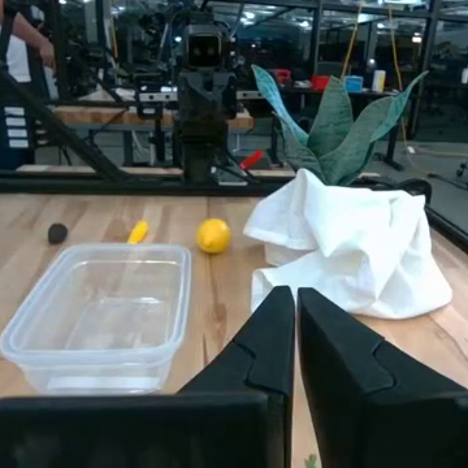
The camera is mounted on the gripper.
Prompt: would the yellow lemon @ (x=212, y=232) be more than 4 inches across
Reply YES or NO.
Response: NO

